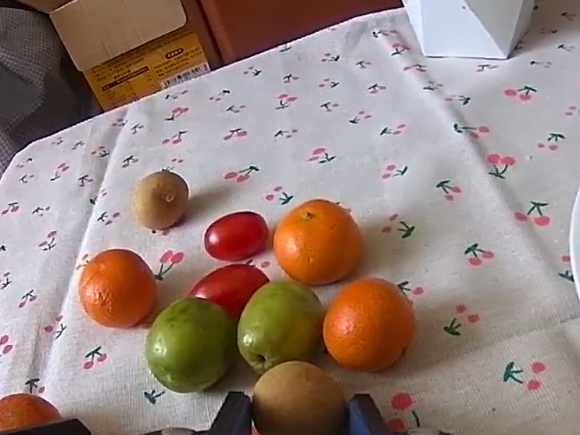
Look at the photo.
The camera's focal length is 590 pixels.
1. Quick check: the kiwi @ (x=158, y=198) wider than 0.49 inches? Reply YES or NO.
YES
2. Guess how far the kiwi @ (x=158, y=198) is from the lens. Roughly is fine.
10 inches
